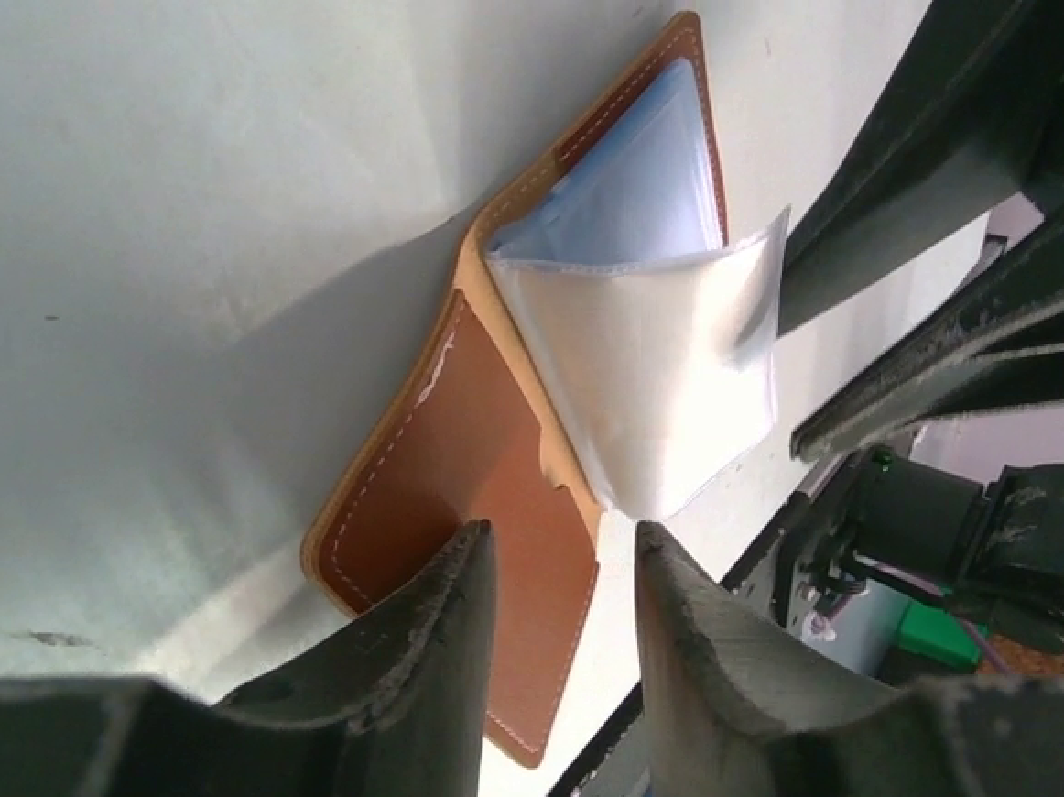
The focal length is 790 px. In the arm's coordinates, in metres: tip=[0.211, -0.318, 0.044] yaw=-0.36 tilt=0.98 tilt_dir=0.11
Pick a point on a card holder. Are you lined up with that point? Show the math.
Card holder: pixel (467, 457)
Going straight down, the gripper lands at: (449, 487)
Offset right in the picture ≈ 0.007 m
Offset up in the picture ≈ 0.005 m
Picture right, in the arm's axes = (cos(yaw), sin(yaw)) = (cos(-0.36), sin(-0.36)) = (0.936, -0.352)
Picture up, in the arm's axes = (-sin(yaw), cos(yaw)) = (0.352, 0.936)
Move = offset right · picture right + offset up · picture up = 0.007 · (0.936, -0.352) + 0.005 · (0.352, 0.936) = (0.008, 0.002) m
Target = tip + move = (0.211, -0.318) + (0.008, 0.002) = (0.219, -0.316) m
Length of the move = √(0.008² + 0.002²) = 0.008 m
Lined up (within 0.02 m)? 0.008 < 0.02, so yes
